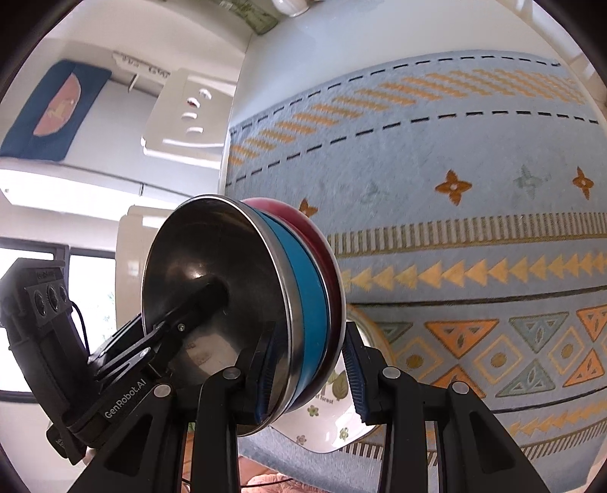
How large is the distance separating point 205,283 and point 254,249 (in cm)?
4.1

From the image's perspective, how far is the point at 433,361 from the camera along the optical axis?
8.30 inches

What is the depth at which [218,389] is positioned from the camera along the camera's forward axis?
0.218ft

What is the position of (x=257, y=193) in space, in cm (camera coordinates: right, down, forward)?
(-8.1, -12.4, 37.2)

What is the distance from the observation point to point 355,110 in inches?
11.04

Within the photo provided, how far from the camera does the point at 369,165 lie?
0.876 ft

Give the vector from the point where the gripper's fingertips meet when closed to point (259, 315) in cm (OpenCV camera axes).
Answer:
(-3.0, -0.7, 1.5)

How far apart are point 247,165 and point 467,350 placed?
1.443 ft

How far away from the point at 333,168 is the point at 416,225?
136 mm

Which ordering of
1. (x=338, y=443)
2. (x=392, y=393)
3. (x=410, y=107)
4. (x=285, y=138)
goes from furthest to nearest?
(x=285, y=138)
(x=410, y=107)
(x=338, y=443)
(x=392, y=393)

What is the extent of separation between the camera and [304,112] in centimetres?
33.2

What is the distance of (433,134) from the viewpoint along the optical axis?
221mm

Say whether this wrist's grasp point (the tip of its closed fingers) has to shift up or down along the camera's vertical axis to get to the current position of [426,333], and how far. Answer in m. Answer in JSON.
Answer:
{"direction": "down", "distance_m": 0.033}

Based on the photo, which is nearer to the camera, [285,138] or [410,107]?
[410,107]

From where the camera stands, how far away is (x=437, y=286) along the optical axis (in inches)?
8.54

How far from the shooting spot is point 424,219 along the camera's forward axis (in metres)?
0.229

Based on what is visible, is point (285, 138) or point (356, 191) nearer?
point (356, 191)

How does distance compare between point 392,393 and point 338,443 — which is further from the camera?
point 338,443

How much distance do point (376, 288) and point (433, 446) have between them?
0.700ft

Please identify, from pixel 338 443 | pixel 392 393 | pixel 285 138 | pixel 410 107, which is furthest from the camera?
pixel 285 138

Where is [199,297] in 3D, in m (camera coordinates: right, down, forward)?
(-0.067, 0.018, 0.136)

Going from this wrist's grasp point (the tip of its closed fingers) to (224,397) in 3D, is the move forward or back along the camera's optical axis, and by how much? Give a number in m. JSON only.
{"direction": "back", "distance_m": 0.066}

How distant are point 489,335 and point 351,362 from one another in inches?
7.61

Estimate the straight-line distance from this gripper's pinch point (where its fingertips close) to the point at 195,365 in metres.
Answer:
0.080

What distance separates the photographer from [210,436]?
4.7 centimetres

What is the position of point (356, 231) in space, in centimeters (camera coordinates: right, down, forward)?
(6.0, -4.3, 27.3)

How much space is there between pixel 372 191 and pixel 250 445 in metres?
0.476
